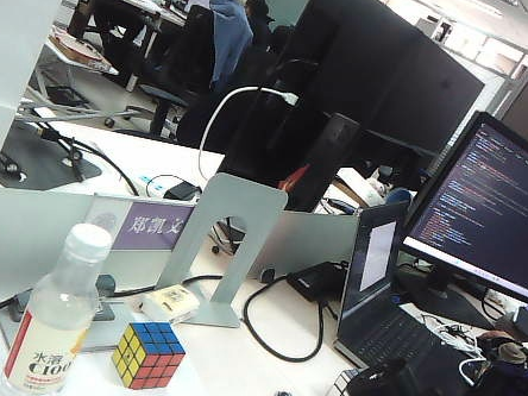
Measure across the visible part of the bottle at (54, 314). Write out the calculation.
Real span ≈ 6.2 cm
Edge pixels: (27, 303), (88, 328)
Apparent span = √((88 − 27)² + (328 − 303)²) = 66 px
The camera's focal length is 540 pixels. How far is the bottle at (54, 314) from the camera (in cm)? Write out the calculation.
Distance = focal length × real span ÷ apparent span = 540 × 6.2 ÷ 66 = 50.7 cm
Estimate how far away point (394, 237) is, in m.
1.236
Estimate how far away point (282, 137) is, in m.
1.184
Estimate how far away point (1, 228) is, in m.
0.619
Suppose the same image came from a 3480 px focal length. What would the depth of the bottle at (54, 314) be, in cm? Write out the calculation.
Distance = focal length × real span ÷ apparent span = 3480 × 6.2 ÷ 66 = 326.9 cm
